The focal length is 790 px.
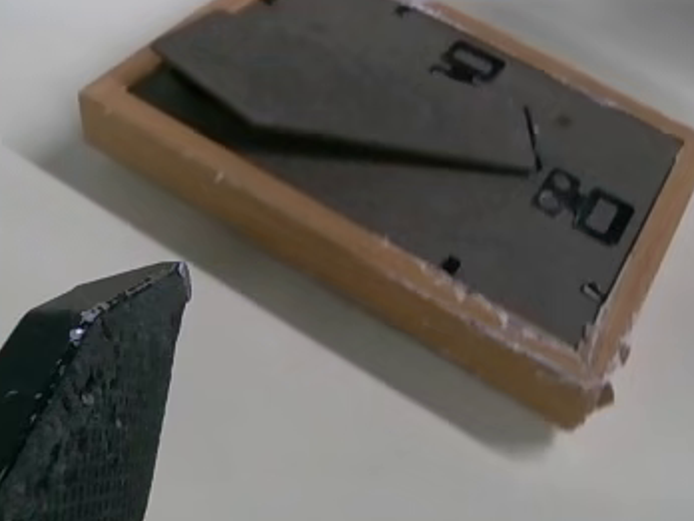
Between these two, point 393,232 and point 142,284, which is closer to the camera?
point 142,284

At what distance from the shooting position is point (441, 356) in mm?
206

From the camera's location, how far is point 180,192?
221 mm

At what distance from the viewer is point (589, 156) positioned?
0.779 ft

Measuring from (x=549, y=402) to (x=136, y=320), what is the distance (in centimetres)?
13.6

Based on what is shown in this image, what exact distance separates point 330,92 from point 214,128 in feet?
0.118

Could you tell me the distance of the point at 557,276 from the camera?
0.204m

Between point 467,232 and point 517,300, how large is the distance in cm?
2.3

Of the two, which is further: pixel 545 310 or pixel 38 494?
pixel 545 310

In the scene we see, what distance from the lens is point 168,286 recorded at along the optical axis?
0.308 ft

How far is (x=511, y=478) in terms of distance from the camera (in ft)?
0.627

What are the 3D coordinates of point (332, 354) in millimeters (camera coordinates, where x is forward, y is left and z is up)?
(205, 4, -24)

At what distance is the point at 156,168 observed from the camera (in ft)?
0.719

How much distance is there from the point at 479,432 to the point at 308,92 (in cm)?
10.5

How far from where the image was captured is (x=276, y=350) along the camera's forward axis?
20.3 centimetres

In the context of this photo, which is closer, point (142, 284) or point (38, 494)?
point (38, 494)

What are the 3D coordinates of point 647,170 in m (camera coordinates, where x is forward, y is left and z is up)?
(0.237, -0.092, 0.028)

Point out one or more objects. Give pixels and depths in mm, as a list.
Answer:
- fold-out stand (347, 90): 232 mm
